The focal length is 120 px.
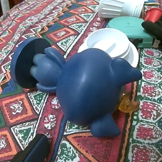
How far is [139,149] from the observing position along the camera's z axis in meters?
0.08

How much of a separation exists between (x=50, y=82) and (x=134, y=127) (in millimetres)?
80

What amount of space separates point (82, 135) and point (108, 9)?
6.86 inches

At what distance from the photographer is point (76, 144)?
91mm

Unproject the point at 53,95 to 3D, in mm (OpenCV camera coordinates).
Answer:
(-28, 14, 122)

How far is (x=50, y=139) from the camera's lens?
9.8cm

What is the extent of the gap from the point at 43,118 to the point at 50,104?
0.048ft

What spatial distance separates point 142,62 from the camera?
12.3 cm

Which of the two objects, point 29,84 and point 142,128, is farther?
point 29,84

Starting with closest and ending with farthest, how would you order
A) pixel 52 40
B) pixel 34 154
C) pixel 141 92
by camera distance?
1. pixel 34 154
2. pixel 141 92
3. pixel 52 40

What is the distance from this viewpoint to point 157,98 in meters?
0.10

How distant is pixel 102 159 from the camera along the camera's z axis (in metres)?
0.08

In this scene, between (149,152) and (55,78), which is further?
(55,78)

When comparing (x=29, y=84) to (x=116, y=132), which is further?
(x=29, y=84)

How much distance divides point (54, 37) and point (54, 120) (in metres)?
0.12

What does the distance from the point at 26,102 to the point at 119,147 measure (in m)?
0.10

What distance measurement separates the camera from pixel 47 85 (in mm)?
110

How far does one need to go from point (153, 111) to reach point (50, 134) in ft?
0.30

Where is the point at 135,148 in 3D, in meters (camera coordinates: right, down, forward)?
(0.039, 0.052, 0.079)

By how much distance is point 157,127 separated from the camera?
8.2 cm

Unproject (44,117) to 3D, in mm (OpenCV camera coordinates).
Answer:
(-35, 33, 110)

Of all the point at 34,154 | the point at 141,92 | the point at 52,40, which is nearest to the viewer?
the point at 34,154

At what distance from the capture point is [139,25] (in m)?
0.14
